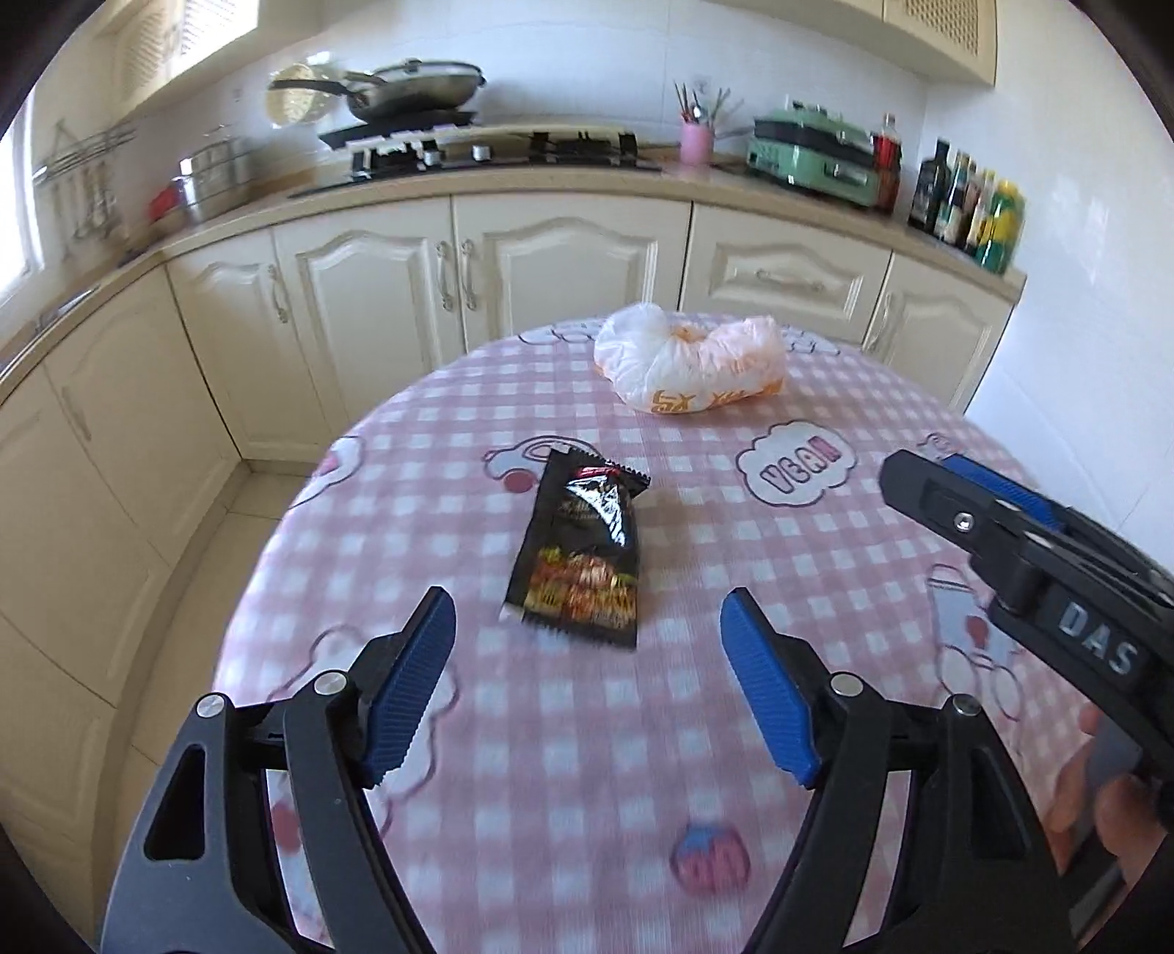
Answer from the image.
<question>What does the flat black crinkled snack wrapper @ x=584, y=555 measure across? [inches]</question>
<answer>About 2.0 in.</answer>
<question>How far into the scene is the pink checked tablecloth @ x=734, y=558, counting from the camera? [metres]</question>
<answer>Roughly 0.203 m.</answer>
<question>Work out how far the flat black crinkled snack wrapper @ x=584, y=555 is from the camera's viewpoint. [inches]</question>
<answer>I'd say 7.3 in.</answer>
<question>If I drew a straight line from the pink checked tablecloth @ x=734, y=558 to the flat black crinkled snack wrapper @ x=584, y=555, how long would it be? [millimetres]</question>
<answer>I get 72 mm.</answer>
